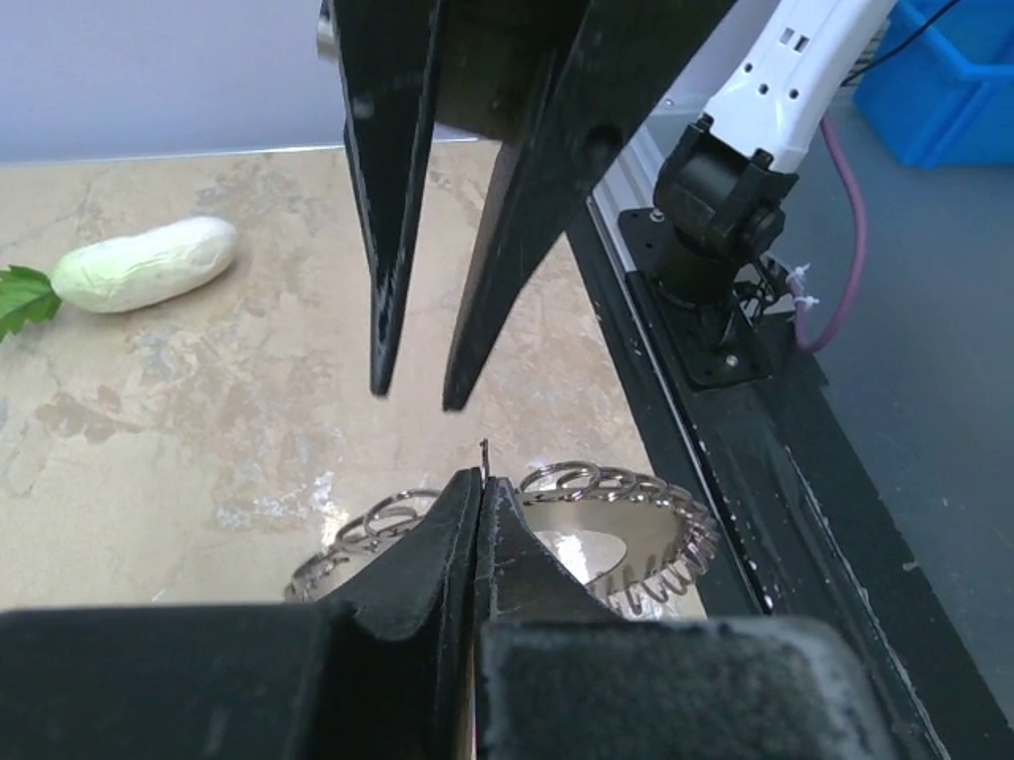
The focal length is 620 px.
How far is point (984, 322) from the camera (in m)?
0.542
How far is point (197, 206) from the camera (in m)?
0.548
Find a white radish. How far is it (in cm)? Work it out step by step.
Location: (114, 276)
Edge pixels: (137, 234), (156, 303)
Span in pixels = √((156 - 137)² + (303 - 234)²) = 72 px
Actual span ≈ 5.1 cm
Depth = focal length × actual span / span in pixels = 620 × 5.1 / 72 = 43.9 cm
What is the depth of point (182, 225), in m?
0.469
